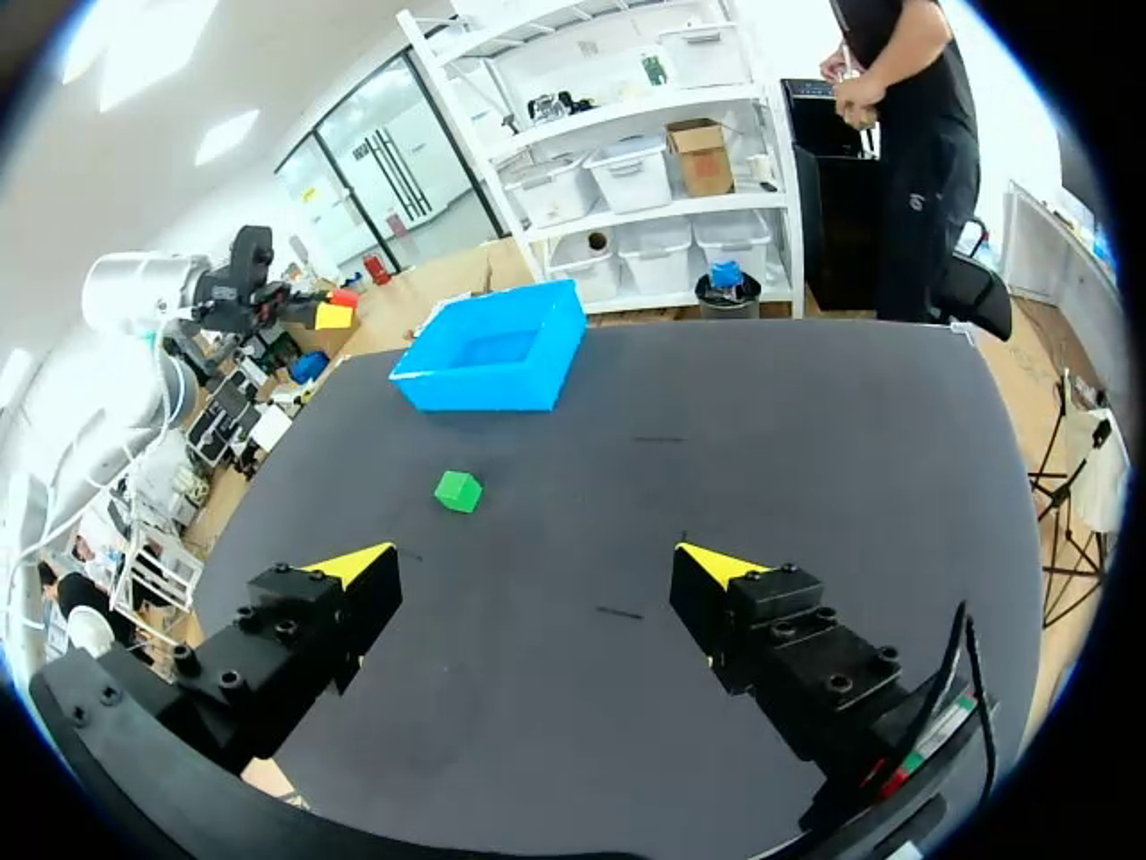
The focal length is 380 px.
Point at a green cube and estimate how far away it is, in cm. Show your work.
Position in the image: (459, 488)
Edge pixels: (438, 484), (480, 499)
Size in the image = sqrt((480 - 438)^2 + (499 - 484)^2) = 45 px
Real size ≈ 4.5 cm
Distance from the camera = focal length * real size / size in the image = 380 * 4.5 / 45 = 38.0 cm
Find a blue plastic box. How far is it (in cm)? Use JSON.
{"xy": [491, 348], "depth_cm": 55.5}
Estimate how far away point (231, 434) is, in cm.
282.2
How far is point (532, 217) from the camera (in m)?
1.372
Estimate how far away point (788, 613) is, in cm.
6.3
